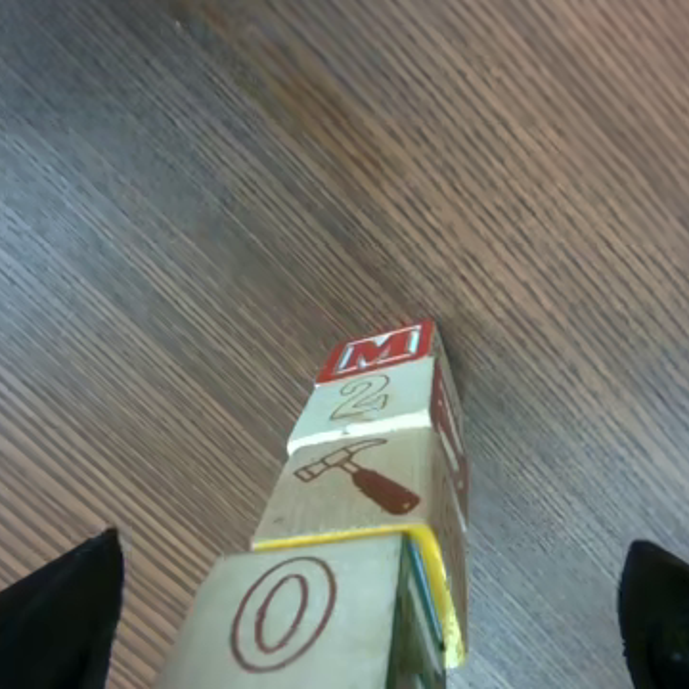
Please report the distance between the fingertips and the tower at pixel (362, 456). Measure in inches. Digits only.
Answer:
1.0
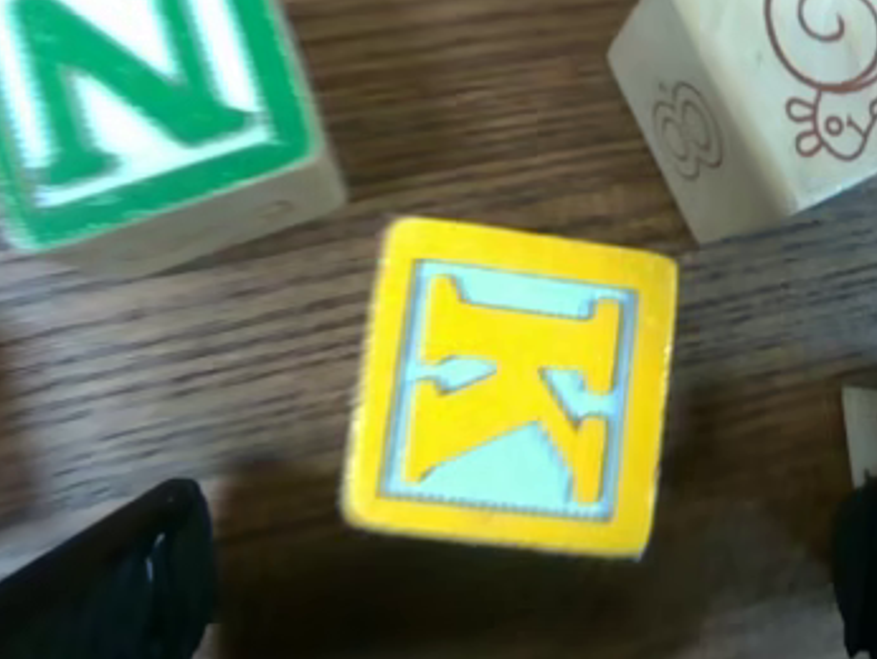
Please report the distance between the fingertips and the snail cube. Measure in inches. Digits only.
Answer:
2.4
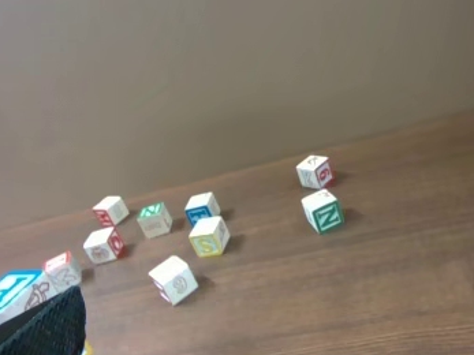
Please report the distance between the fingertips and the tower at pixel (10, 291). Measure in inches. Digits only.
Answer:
7.8
